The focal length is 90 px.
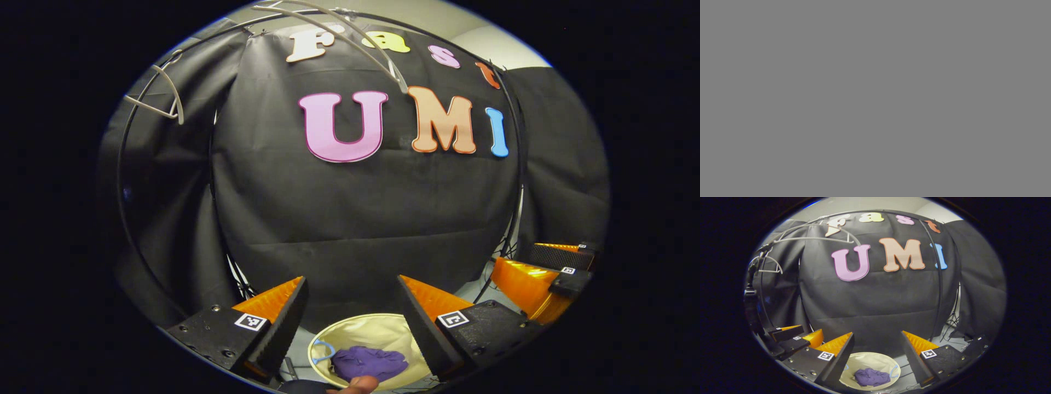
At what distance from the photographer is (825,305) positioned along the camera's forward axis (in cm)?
59.3

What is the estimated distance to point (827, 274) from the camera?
1.839 ft

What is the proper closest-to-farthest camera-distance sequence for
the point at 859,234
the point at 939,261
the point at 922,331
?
the point at 939,261 → the point at 859,234 → the point at 922,331

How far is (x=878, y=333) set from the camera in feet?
2.205

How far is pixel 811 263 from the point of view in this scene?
52.2 centimetres

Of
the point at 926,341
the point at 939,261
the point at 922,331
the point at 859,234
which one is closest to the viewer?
the point at 926,341

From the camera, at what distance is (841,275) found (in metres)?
0.579

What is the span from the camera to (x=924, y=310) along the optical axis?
0.668 metres

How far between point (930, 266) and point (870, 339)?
0.884m

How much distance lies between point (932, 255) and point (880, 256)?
47.8 cm

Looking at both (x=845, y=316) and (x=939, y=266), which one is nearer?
(x=939, y=266)

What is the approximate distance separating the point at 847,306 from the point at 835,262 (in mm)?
389

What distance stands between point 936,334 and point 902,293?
39.46 inches

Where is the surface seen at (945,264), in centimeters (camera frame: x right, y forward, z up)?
(65.5, 57.2, 35.8)

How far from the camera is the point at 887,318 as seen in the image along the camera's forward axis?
0.650 meters

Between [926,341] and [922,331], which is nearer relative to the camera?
[926,341]

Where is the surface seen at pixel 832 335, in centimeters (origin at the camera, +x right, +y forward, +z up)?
(-37.9, 62.3, -37.8)

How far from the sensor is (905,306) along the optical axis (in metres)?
0.645

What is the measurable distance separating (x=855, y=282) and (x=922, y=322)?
0.695 metres

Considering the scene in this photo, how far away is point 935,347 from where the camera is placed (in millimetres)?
74

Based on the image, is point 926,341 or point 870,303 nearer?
point 926,341

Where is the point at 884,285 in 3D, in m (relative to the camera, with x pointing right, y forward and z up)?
(0.058, 0.607, 0.103)

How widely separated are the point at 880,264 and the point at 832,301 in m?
0.468
